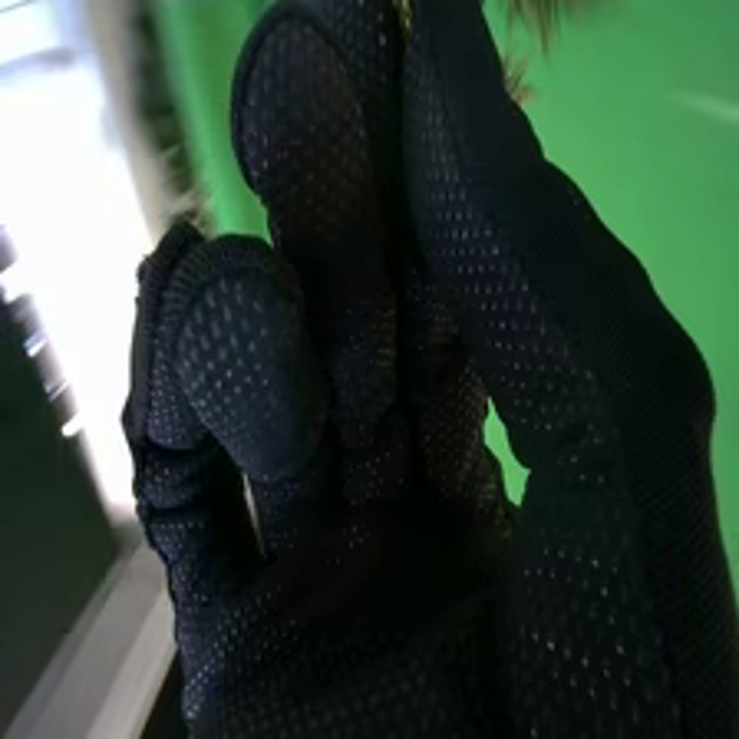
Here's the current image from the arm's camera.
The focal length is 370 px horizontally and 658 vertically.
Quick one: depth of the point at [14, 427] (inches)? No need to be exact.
roughly 21 inches
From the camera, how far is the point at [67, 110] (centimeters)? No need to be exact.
roughly 261 centimeters
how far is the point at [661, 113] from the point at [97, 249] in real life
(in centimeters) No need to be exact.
roughly 346 centimeters
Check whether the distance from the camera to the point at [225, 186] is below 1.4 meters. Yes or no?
yes
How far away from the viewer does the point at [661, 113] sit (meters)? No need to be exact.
roughly 0.68 meters
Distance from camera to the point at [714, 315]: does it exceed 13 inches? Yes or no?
yes
